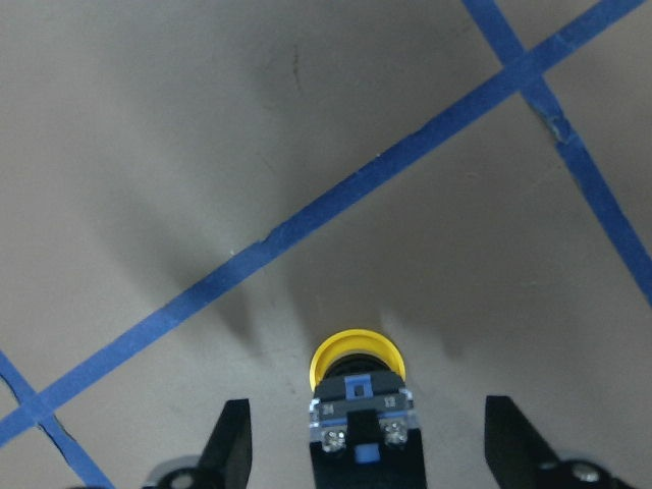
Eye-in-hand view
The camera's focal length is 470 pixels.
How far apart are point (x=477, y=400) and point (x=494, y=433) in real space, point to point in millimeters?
62mm

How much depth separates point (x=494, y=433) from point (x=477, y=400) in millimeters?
60mm

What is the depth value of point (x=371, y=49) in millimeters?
179mm

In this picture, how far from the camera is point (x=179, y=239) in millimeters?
190mm

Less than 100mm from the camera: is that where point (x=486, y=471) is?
nope

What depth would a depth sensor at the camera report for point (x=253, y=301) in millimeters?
193mm

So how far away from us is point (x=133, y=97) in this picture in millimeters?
181mm

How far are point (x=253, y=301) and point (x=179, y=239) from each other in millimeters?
38mm

